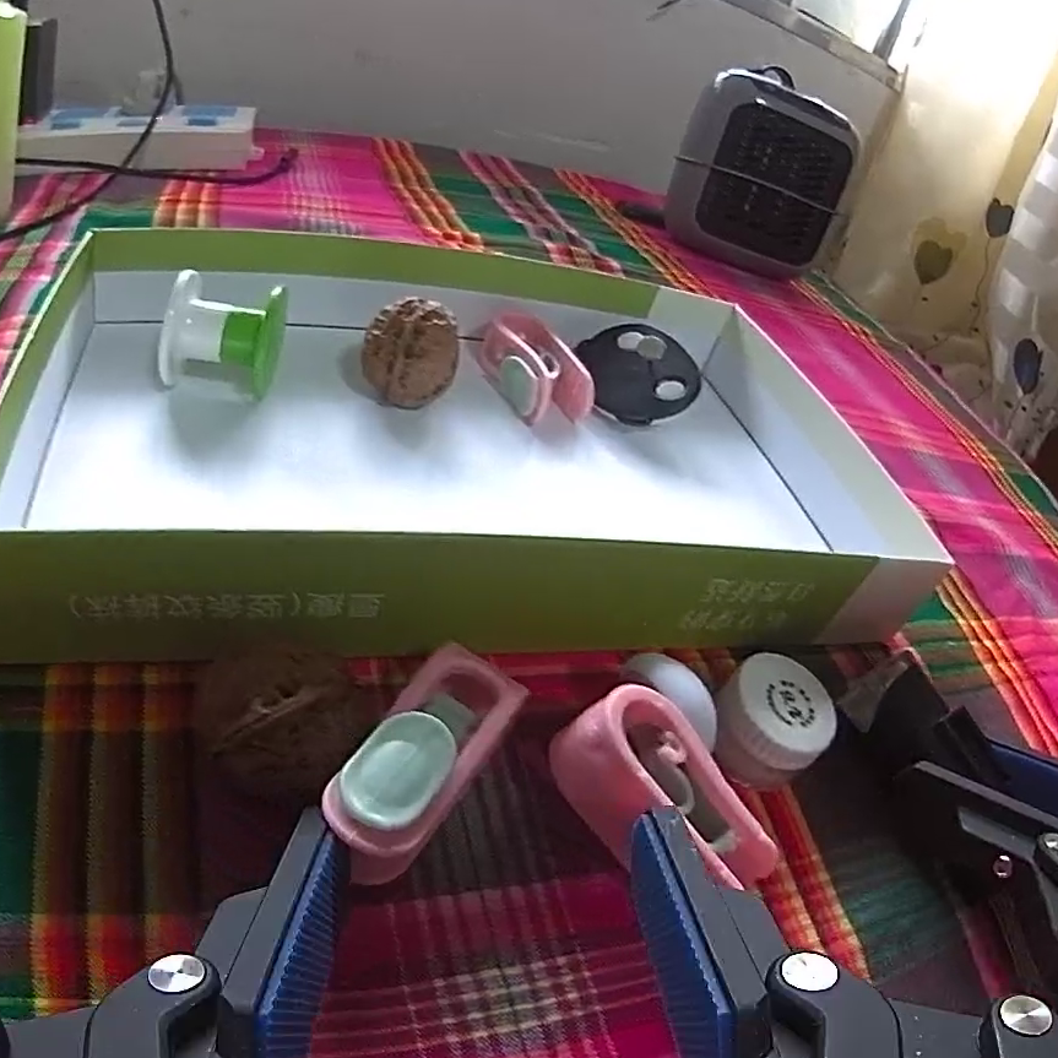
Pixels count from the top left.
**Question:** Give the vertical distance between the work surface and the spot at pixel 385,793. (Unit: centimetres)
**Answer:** 2.3 centimeters.

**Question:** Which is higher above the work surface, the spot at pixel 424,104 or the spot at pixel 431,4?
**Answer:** The spot at pixel 431,4.

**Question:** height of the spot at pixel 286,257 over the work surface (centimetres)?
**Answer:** 2.8 centimeters.

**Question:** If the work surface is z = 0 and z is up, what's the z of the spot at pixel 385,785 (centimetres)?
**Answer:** 2.3 centimeters.

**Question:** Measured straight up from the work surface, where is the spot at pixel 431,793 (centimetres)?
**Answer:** 2.2 centimeters.

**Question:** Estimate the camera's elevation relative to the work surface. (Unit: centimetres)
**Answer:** 12.6 centimeters.

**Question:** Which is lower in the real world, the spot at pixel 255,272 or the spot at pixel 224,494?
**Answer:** The spot at pixel 224,494.

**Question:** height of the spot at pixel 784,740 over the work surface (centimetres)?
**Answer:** 1.8 centimeters.

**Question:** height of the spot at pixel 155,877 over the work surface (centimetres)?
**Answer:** 0.0 centimeters.

